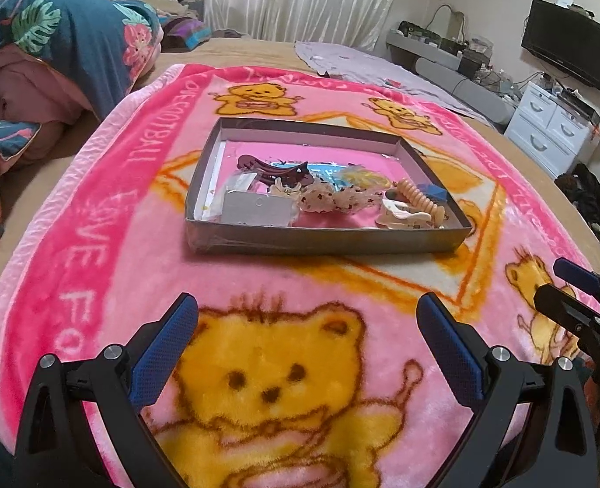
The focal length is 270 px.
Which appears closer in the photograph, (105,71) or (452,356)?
(452,356)

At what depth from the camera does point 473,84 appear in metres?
1.45

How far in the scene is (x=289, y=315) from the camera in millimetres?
208

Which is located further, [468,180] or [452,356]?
[468,180]

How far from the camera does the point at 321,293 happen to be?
0.23 m

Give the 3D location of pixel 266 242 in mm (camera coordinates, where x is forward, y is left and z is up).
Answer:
(229, 29, 1)

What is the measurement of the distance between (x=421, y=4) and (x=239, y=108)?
10.477 feet

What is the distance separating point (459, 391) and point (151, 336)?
0.10 metres

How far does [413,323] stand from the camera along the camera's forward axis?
0.699 ft

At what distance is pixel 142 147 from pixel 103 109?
0.427 ft

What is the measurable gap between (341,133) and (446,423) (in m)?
0.41

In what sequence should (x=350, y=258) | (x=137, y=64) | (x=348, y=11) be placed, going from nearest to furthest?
1. (x=350, y=258)
2. (x=137, y=64)
3. (x=348, y=11)

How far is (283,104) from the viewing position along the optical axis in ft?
1.68

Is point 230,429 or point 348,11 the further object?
point 348,11

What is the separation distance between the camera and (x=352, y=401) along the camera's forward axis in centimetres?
16.3

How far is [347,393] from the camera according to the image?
0.549 feet

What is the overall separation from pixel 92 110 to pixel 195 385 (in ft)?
1.51

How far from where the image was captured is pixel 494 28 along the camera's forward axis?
1.29 meters

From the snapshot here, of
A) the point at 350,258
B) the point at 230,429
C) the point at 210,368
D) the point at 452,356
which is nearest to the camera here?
the point at 452,356

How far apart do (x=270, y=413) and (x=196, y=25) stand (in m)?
1.54

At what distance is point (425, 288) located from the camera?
244mm

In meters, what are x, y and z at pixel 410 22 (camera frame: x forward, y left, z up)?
(2.096, -1.260, 2.490)

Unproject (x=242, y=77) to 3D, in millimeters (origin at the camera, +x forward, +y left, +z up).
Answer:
(598, 154, 433)
